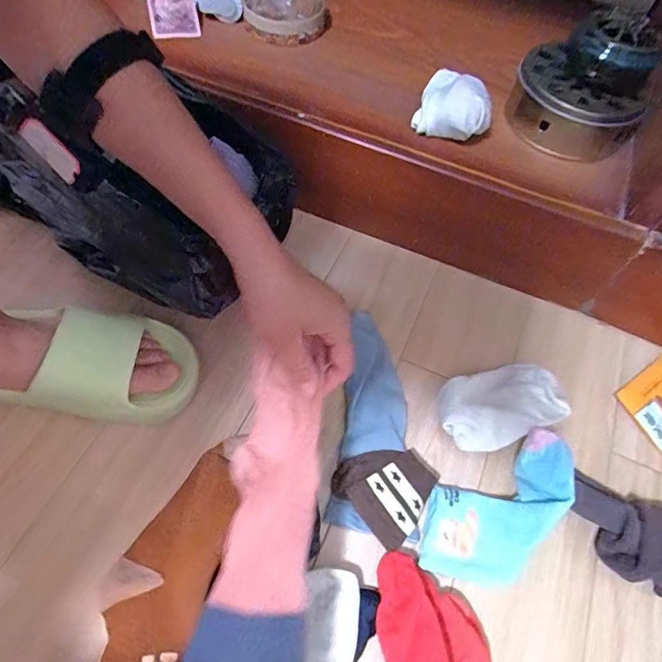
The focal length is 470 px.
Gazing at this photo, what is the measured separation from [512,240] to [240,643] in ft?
1.585

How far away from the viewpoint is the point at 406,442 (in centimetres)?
49.6

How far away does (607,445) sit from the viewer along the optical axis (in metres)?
0.514

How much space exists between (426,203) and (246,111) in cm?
23.7

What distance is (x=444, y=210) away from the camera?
0.550m

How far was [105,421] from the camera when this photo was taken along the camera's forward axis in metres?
0.471

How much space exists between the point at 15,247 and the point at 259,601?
55.5 centimetres

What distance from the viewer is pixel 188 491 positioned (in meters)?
0.435

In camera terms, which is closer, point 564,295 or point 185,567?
point 185,567

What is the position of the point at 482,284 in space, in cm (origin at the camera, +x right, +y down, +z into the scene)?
(19.8, -6.1, 61.0)

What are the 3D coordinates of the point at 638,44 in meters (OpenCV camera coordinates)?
(0.307, -0.287, 0.468)

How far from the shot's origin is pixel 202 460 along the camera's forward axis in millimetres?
449

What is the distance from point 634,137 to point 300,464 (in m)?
0.498

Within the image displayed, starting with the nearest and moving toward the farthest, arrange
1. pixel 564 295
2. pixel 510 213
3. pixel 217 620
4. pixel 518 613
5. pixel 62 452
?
pixel 217 620 < pixel 518 613 < pixel 62 452 < pixel 510 213 < pixel 564 295

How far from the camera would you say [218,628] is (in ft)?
1.197

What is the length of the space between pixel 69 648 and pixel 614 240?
639 mm

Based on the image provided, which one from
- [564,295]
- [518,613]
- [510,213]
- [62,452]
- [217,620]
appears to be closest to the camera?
[217,620]

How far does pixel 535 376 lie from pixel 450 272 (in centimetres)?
17.4

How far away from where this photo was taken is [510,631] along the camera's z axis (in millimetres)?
413

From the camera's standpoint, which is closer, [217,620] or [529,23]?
[217,620]

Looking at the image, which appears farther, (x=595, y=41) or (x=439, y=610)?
(x=595, y=41)

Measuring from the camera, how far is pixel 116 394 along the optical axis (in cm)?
44.9

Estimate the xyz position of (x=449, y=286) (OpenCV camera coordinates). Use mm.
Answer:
(158, -59, 626)
